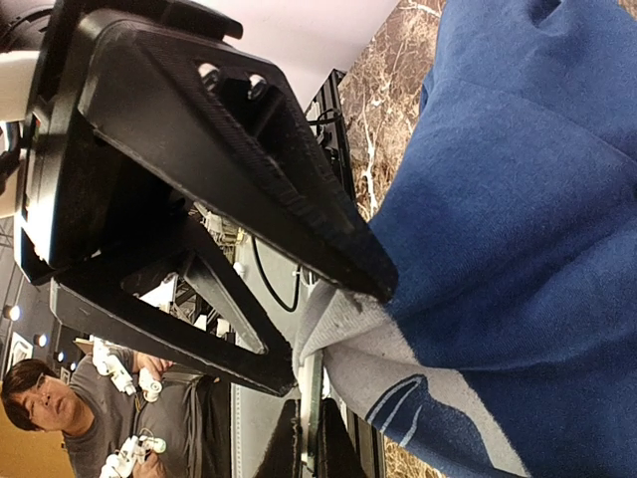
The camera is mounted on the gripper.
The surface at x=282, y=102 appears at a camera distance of 0.093 metres.
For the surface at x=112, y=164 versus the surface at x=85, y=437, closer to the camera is the surface at x=112, y=164.
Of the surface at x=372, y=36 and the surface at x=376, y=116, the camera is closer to the surface at x=376, y=116.
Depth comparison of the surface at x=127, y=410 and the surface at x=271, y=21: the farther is the surface at x=127, y=410.
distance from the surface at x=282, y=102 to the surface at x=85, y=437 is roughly 1.172 metres
